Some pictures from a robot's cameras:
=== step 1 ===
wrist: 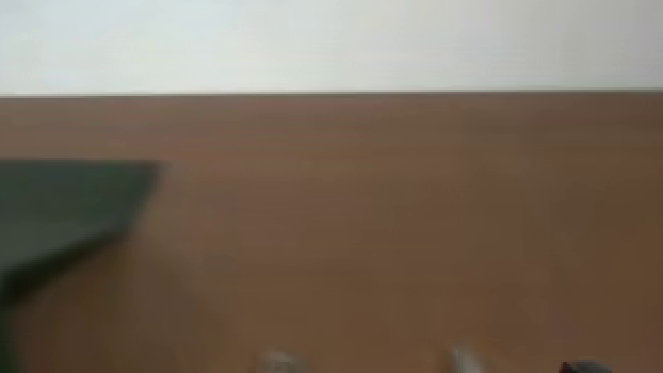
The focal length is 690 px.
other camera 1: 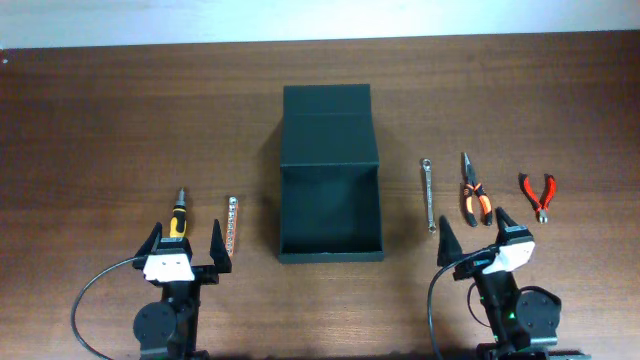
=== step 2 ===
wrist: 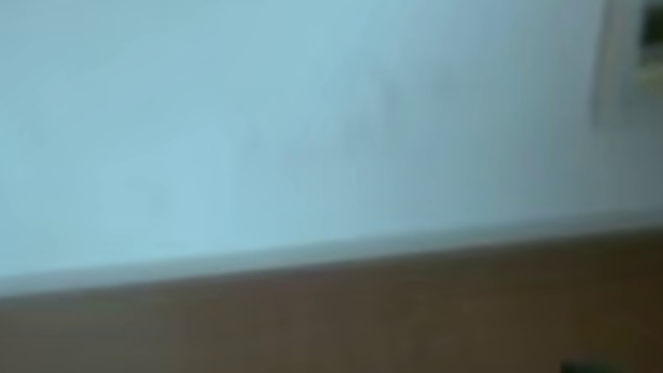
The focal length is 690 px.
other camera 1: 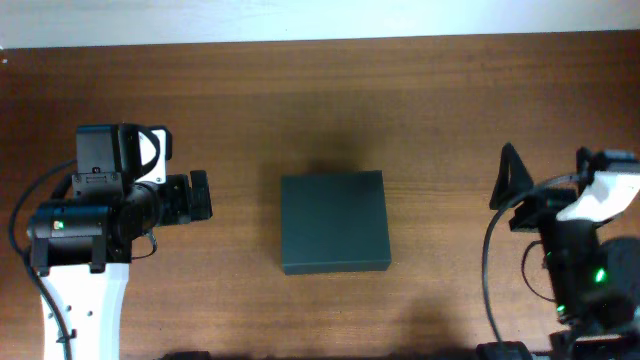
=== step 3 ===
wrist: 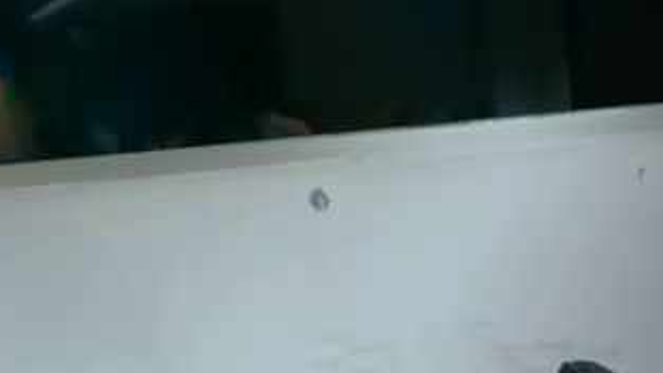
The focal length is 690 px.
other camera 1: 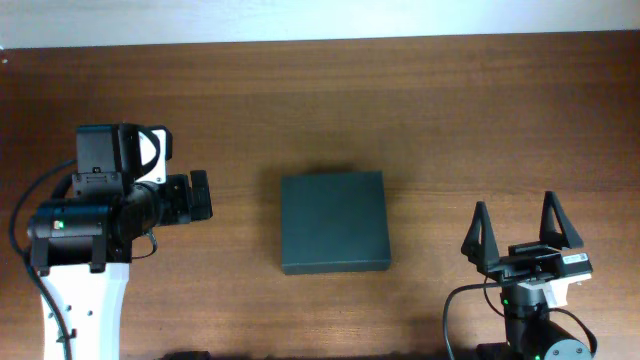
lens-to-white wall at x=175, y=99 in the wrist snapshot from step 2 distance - 24.7 inches
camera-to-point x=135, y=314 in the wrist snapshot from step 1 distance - 14.8 inches
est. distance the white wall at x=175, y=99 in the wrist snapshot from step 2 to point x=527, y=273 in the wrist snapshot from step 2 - 14.9 inches
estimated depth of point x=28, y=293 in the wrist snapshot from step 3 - 25.9 inches
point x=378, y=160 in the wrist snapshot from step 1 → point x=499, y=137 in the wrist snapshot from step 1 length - 4.0 inches
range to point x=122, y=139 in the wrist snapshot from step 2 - 25.2 inches
